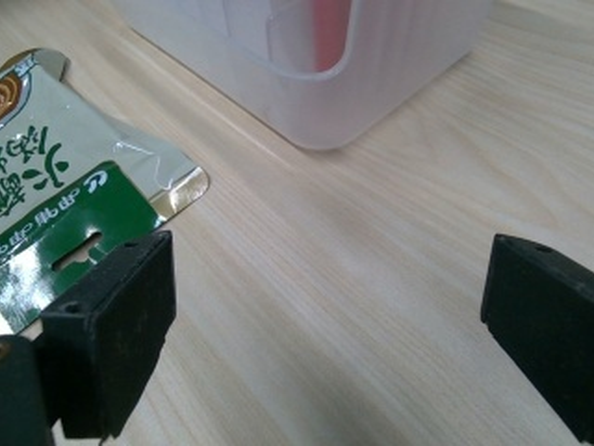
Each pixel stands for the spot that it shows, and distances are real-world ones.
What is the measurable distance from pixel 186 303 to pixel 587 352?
0.130m

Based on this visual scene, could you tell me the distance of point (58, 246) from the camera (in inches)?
6.74

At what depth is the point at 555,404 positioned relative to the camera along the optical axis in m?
0.076

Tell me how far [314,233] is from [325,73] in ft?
0.211

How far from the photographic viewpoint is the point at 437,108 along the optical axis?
209 mm

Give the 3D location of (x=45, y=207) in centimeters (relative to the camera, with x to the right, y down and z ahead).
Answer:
(-11.6, -0.7, 18.2)

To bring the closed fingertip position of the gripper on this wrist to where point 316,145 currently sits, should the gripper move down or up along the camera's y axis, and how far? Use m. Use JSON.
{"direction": "up", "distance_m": 0.043}

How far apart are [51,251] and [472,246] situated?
0.577 ft

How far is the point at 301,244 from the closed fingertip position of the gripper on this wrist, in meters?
0.058

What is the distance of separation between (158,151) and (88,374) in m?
0.151

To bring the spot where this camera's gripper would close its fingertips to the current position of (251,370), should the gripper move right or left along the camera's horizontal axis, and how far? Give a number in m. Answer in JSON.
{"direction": "left", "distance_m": 0.023}

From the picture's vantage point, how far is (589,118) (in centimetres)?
19.6

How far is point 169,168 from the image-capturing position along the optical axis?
0.191m

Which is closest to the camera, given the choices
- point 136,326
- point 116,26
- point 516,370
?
point 136,326

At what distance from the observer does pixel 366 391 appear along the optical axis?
13.6 cm

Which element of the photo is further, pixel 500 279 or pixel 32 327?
pixel 32 327

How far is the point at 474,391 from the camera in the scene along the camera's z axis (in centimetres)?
13.3

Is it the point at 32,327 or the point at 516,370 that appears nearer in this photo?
the point at 516,370

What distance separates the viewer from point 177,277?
0.166 m

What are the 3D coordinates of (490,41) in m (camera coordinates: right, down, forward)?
(0.113, -0.106, 0.237)

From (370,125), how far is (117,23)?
21.6 cm

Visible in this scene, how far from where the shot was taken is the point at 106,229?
176 mm

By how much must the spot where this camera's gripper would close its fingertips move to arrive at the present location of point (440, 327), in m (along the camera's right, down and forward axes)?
(0.045, 0.031, 0.033)

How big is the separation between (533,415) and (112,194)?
0.184 metres

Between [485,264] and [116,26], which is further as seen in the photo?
[116,26]

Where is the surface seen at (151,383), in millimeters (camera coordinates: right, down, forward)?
(-52, 57, 142)

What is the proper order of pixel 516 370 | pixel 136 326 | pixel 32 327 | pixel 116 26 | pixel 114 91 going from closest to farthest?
pixel 136 326 → pixel 516 370 → pixel 32 327 → pixel 114 91 → pixel 116 26
